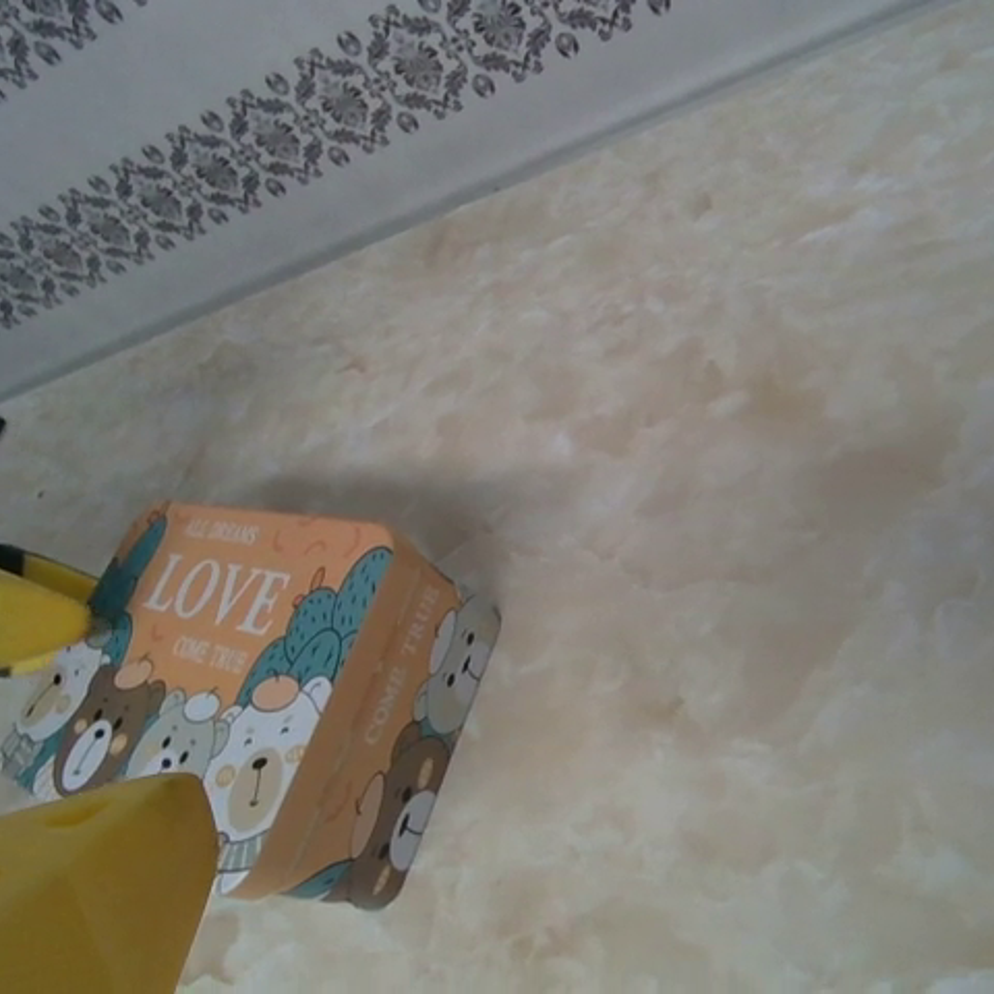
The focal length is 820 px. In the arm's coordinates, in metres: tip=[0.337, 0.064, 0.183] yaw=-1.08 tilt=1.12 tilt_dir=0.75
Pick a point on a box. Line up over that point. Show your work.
Box: at (259, 686)
Going straight down, the gripper lands at: (907, 956)
Gap right in the image: about -0.187 m
Gap up in the image: about 0.085 m
Image right, in the arm's axes = (cos(yaw), sin(yaw)) = (cos(-1.08), sin(-1.08)) = (0.471, -0.882)
Image up, in the arm's axes = (-sin(yaw), cos(yaw)) = (0.882, 0.471)
Move = gap right * image right + gap up * image up = -0.187 * (0.471, -0.882) + 0.085 * (0.882, 0.471) = (-0.013, 0.205) m
Goal = tip + move = (0.337, 0.064) + (-0.013, 0.205) = (0.324, 0.269) m
Distance to move = sqrt((-0.013)^2 + 0.205^2) = 0.205 m
Lined up before moving (within 0.02 m)? 0.205 >= 0.02, so no
